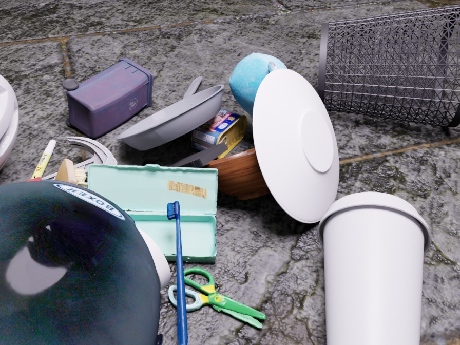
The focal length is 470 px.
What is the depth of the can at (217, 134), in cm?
83.4
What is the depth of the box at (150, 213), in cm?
65.8
